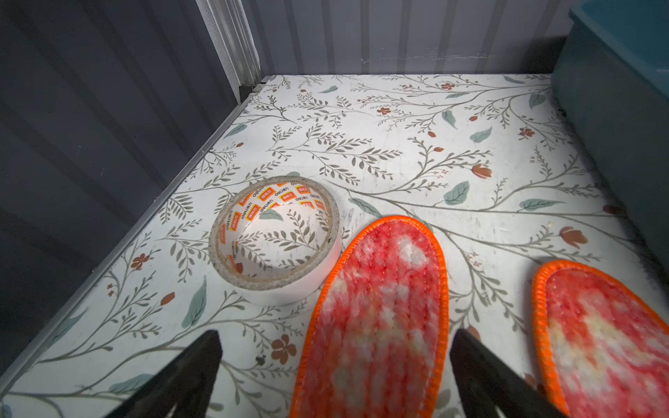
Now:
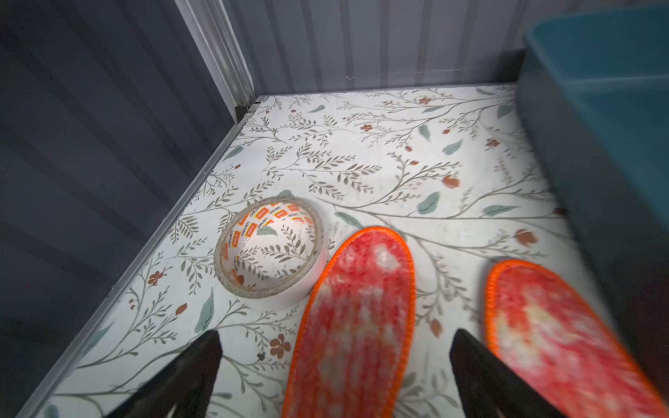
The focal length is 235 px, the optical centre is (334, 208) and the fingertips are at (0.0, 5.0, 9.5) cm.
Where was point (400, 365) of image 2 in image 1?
[434, 381]
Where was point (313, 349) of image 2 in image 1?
[325, 356]
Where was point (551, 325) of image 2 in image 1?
[618, 341]
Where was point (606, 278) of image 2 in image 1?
out of view
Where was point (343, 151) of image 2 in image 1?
[358, 134]
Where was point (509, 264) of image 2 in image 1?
[559, 266]
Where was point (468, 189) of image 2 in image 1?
[501, 180]
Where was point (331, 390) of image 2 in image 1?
[347, 408]
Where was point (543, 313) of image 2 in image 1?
[607, 326]
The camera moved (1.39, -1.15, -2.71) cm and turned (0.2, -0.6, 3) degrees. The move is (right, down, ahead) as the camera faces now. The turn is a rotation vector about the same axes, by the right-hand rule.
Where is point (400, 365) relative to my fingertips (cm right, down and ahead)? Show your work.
In image 1: (434, 381)
Lens distortion: small
With the camera's turn undone = (434, 381) rotated by (-0.2, 0.6, -3) degrees = (446, 378)
Parallax in x = 446 - 400 = 46 px
Pixels from centre = 446 - 334 = 112 px
Depth = (focal length * move right - pixels from centre * move ahead) / parallax = (235 * 1.39 - 112 * (-2.71)) / 46 = (326.65 - (-303.52)) / 46 = 630.17 / 46 = 13.7 cm
Right of the camera ~ 3.9 cm
Down from the camera ~ 8.6 cm
From the fingertips = (right, down, depth) - fingertips = (3.9, 8.6, 13.7) - (0.0, 5.0, 9.5) = (3.9, 3.6, 4.2) cm
Between the fingers? no
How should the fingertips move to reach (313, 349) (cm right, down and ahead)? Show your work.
In image 1: (325, 356)
Lens distortion: small
With the camera's turn undone = (325, 356) rotated by (-0.2, 0.6, -3) degrees = (335, 357)
Parallax in x = 335 - 313 = 22 px
Pixels from centre = 335 - 334 = 1 px
Depth = (focal length * move right - pixels from centre * move ahead) / parallax = (235 * 1.39 - 1 * (-2.71)) / 22 = (326.65 - (-2.71)) / 22 = 329.36 / 22 = 15.0 cm
Right of the camera ~ -1.4 cm
Down from the camera ~ 8.5 cm
From the fingertips = (right, down, depth) - fingertips = (-1.4, 8.5, 15.0) - (0.0, 5.0, 9.5) = (-1.4, 3.5, 5.5) cm
Between the fingers? no
